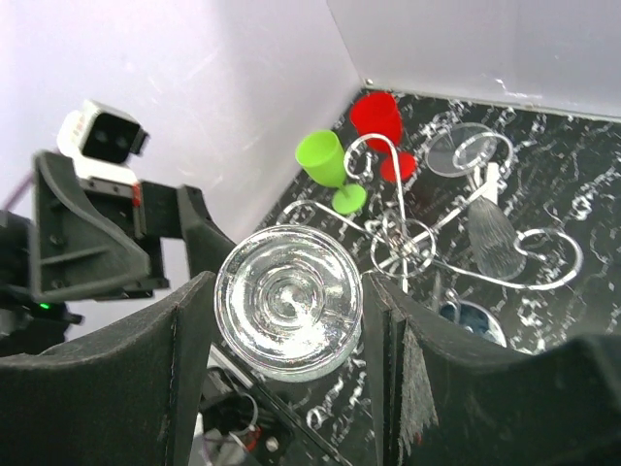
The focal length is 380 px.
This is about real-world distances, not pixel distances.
Question: How far is it from the point at [403, 16] over to the point at [395, 262]? Use a full sentence.
Answer: The direct distance between the point at [403, 16] and the point at [395, 262] works out to 0.495 meters.

Question: Give the depth of the point at [395, 262] relative to the camera. Use a full sentence.
Answer: Seen from the camera, the point at [395, 262] lies at a depth of 0.689 meters.

Question: Give the depth of the point at [532, 282] relative to the camera. Tell me briefly.
Answer: The point at [532, 282] sits 0.570 meters from the camera.

Question: What's the camera depth reading for the point at [107, 224]? Tell me briefly.
Answer: The depth of the point at [107, 224] is 0.237 meters.

Question: Is the point at [131, 44] further back in the scene than the point at [403, 16]? Yes or no?
Answer: No.

